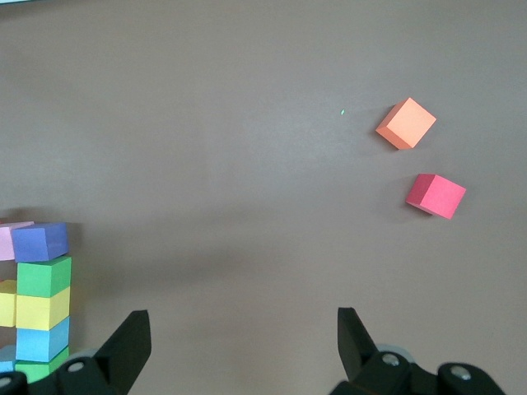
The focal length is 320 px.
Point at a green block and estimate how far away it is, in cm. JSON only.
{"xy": [39, 279], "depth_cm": 55.4}
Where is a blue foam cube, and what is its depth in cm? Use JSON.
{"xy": [39, 242], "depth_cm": 55.1}
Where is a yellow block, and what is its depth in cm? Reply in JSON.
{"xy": [37, 313], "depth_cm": 56.0}
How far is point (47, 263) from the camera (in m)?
0.564
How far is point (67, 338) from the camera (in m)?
0.632
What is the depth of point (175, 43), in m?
0.581
